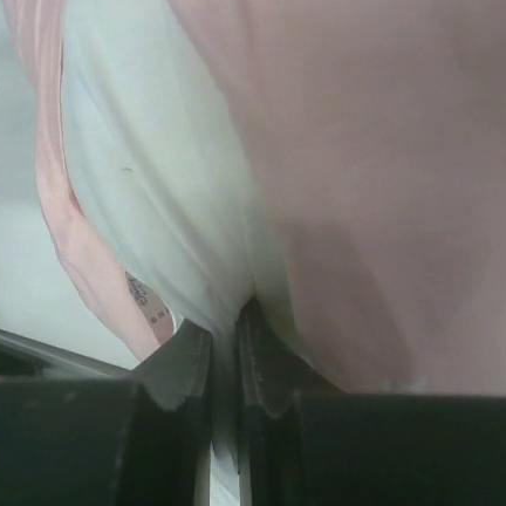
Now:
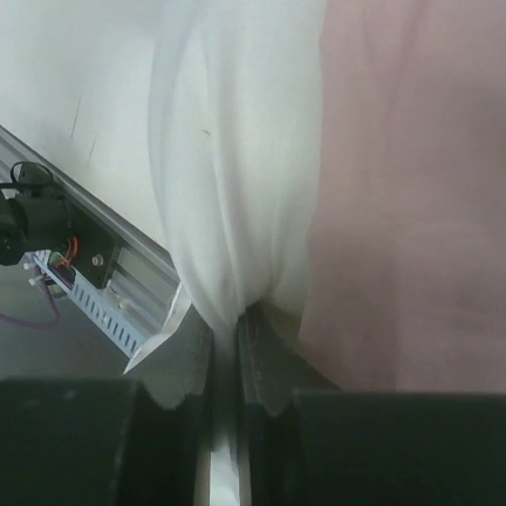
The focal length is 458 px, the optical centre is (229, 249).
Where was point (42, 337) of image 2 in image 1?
hidden
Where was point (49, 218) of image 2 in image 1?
out of view
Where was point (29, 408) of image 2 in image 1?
on the gripper
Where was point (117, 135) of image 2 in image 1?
[5, 267]
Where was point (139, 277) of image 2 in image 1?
hidden
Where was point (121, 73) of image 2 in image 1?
out of view
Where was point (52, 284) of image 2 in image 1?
out of view
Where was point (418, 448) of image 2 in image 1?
on the gripper
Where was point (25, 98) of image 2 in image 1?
out of view
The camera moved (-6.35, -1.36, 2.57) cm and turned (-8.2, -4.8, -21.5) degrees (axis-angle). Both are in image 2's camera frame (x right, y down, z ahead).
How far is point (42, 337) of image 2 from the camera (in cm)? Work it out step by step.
In image 1: hidden, so can't triangulate
Depth ~ 61.8 cm
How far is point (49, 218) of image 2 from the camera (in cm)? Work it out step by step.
In image 1: out of view, so can't triangulate
Depth ~ 51.0 cm
